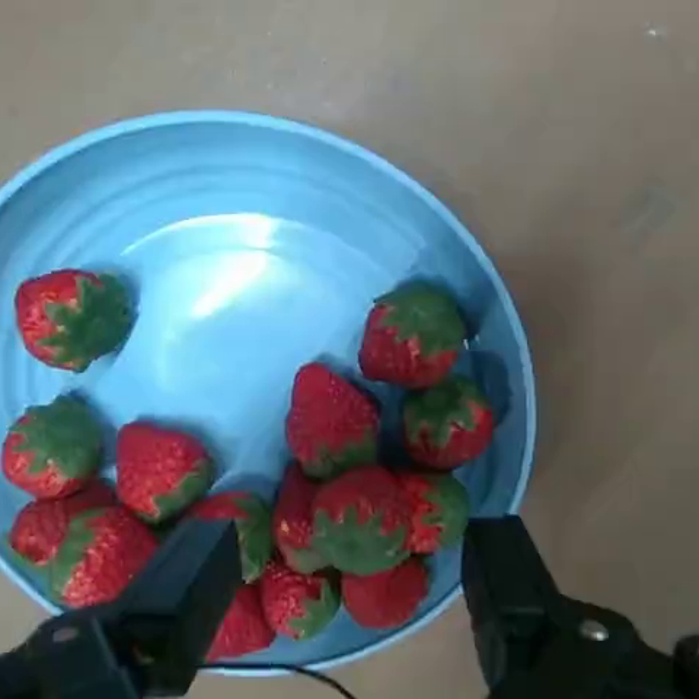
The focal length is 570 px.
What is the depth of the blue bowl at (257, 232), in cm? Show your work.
True span ≈ 12.9 cm
Edge pixels: (166, 113), (248, 485)
Span in pixels = sqrt((248 - 166)^2 + (485 - 113)^2) = 381 px
Depth = focal length * true span / span in pixels = 570 * 12.9 / 381 = 19.3 cm
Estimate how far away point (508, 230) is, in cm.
19.4
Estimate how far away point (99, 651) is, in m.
0.087
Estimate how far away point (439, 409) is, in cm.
18.1
